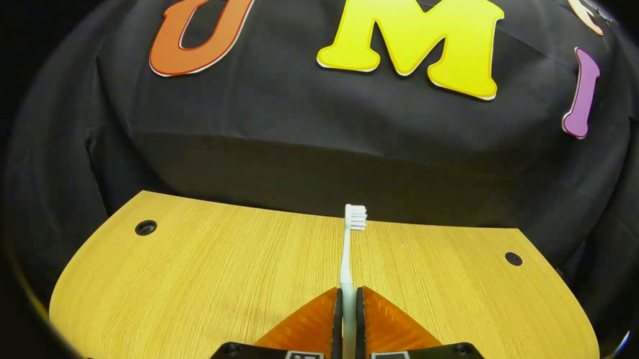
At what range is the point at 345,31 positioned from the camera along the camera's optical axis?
337mm

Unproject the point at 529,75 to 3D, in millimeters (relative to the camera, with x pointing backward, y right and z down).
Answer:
(-287, 426, -276)

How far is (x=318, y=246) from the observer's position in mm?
381

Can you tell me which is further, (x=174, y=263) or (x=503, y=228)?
(x=503, y=228)

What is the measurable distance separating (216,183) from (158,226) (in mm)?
167

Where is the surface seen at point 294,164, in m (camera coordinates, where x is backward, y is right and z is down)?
(-0.429, -0.047, -0.033)

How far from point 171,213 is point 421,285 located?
50.6cm

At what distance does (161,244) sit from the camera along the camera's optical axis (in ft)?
1.07

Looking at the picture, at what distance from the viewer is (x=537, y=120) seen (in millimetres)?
317

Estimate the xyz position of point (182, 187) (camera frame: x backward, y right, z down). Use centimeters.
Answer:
(-48.1, -33.0, 1.2)

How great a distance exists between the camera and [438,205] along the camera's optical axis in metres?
0.43

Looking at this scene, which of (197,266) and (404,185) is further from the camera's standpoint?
(404,185)

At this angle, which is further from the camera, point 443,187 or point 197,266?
point 443,187

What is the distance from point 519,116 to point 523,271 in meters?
0.38

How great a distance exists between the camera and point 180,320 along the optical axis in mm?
201

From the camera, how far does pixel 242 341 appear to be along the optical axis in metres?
0.20

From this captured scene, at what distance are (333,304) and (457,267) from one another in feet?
1.09

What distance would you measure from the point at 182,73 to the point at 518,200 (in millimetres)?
832

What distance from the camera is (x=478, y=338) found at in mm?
182

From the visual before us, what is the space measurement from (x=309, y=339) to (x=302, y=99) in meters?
0.39

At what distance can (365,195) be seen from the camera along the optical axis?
44.3cm
